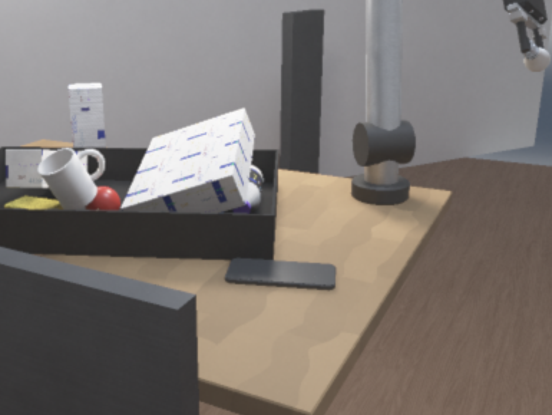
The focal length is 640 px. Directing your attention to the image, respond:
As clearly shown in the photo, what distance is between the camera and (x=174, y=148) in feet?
3.864

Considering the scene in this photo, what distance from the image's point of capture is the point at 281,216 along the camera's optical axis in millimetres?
1174

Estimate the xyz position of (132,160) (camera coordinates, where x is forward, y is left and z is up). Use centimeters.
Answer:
(134.3, 30.6, 10.1)

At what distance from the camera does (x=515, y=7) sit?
76.7cm

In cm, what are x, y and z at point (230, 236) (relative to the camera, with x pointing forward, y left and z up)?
(97.0, 7.0, -4.3)

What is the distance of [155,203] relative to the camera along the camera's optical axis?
102.4 cm

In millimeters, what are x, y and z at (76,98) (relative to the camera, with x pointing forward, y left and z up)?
(1348, 431, 236)

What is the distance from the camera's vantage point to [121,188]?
1304mm

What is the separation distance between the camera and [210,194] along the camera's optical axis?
1.013 meters

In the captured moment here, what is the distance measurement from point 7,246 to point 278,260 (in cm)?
42.9

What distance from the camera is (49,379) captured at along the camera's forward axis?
0.406 metres

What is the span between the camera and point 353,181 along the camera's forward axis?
126.9 cm

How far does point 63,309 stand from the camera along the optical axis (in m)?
0.381
